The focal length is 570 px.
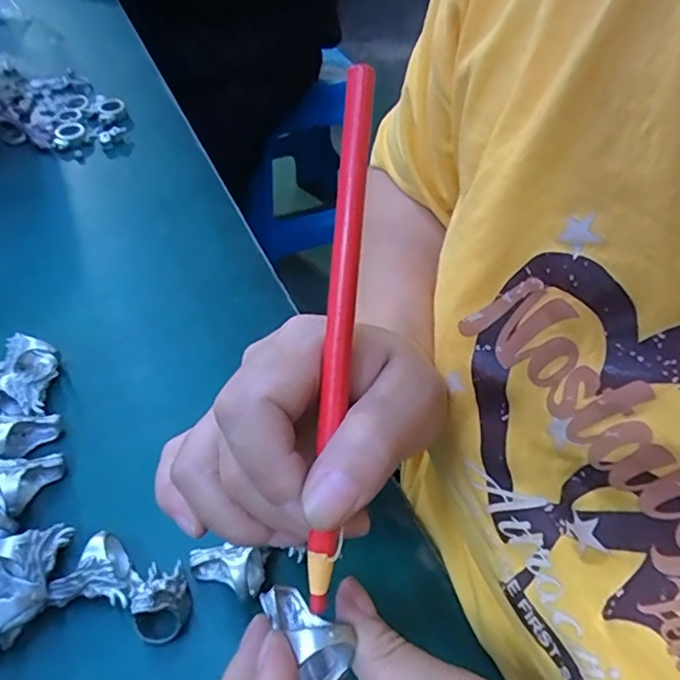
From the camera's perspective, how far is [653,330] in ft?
0.54

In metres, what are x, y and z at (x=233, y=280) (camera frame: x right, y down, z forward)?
(-0.079, -0.044, 0.425)

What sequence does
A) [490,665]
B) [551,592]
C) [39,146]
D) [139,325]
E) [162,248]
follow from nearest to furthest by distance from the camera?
[551,592], [490,665], [139,325], [162,248], [39,146]

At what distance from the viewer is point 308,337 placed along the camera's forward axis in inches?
7.07

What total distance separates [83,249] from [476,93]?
0.34 metres

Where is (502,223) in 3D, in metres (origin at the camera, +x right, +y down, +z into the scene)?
(0.056, -0.040, 0.196)

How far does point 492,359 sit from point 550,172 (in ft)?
0.23

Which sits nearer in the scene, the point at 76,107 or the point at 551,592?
the point at 551,592

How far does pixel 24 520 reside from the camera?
11.73 inches

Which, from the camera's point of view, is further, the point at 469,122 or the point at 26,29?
the point at 26,29

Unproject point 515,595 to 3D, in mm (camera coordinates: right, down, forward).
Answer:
(62, 91, 204)

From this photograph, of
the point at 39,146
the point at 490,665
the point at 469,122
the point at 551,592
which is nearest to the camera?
the point at 551,592

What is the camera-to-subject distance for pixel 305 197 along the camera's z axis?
159.9cm

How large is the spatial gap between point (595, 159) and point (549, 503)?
4.47 inches

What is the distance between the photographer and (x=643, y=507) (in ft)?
0.55

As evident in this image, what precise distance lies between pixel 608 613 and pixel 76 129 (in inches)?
21.18

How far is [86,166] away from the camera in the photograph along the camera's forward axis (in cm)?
49.3

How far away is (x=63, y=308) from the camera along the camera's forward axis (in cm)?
40.7

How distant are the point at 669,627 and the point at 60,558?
26.4 centimetres

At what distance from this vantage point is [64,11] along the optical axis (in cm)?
64.7

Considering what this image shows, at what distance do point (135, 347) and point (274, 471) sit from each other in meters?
0.26

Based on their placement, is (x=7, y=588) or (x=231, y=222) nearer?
(x=7, y=588)

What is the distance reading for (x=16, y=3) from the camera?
1.970 ft
